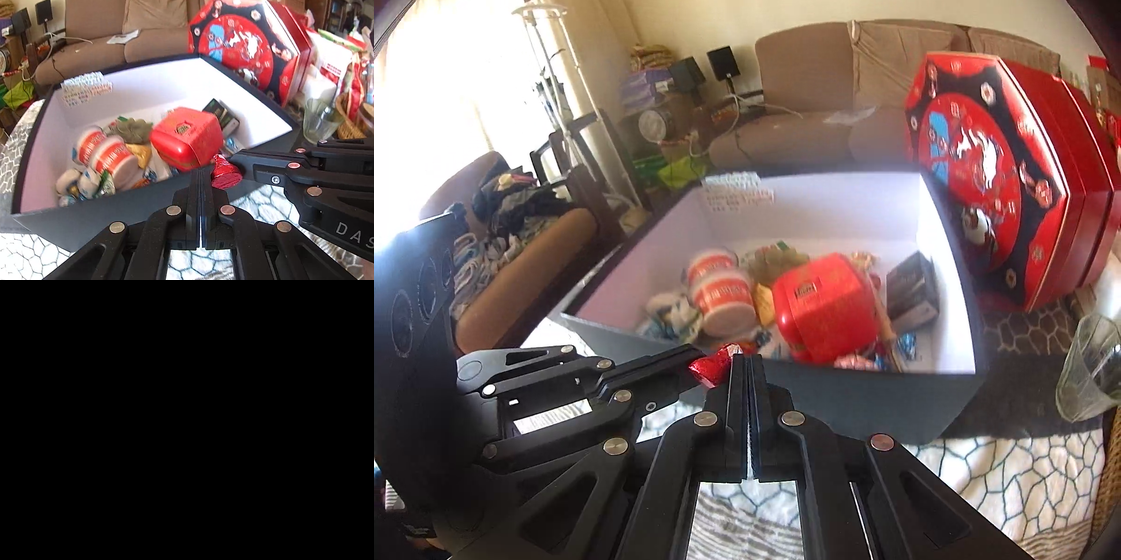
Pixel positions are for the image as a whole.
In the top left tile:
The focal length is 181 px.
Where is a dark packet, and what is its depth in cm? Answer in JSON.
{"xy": [224, 116], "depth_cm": 29.9}
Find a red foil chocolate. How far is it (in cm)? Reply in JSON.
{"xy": [225, 175], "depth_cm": 10.4}
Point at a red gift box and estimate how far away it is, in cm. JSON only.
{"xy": [244, 40], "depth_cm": 27.8}
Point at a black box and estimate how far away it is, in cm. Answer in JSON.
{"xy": [89, 218], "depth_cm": 11.9}
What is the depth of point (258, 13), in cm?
23.4
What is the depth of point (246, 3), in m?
0.235
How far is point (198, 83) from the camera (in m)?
0.391
